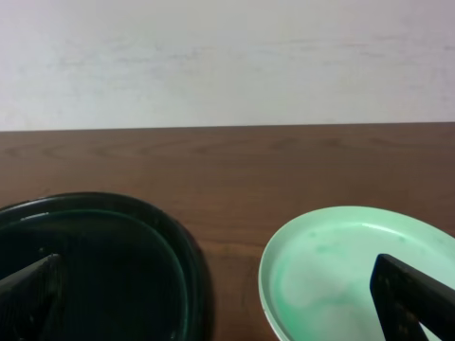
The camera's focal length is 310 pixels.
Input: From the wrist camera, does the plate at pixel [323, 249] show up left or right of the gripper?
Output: The answer is right.
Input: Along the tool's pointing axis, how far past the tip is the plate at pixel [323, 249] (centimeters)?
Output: 17.0 cm from the fingertips.
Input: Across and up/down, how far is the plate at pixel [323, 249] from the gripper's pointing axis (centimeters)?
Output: The gripper should go 10.6 cm right and 12.5 cm down.
